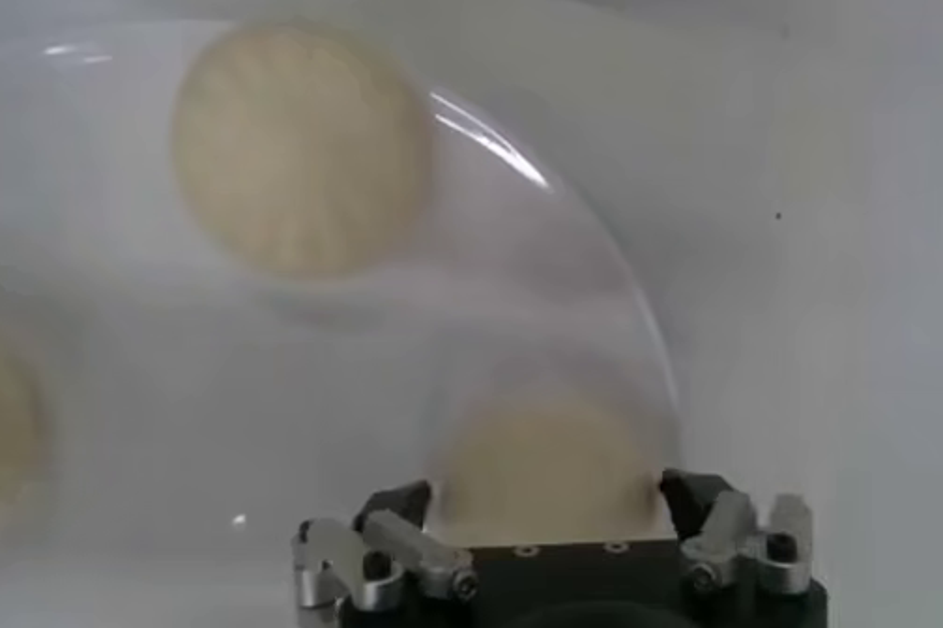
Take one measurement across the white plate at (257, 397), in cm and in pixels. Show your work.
Real size ~ 22.6 cm
Edge pixels: (19, 350), (661, 350)
Size in the image = 661 - 19 = 642 px
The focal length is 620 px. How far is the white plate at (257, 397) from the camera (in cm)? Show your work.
Distance = focal length * real size / size in the image = 620 * 22.6 / 642 = 21.8 cm
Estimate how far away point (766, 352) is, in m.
0.288
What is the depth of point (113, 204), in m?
0.199
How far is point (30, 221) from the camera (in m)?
0.191
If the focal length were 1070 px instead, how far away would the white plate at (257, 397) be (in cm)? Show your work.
Distance = focal length * real size / size in the image = 1070 * 22.6 / 642 = 37.7 cm
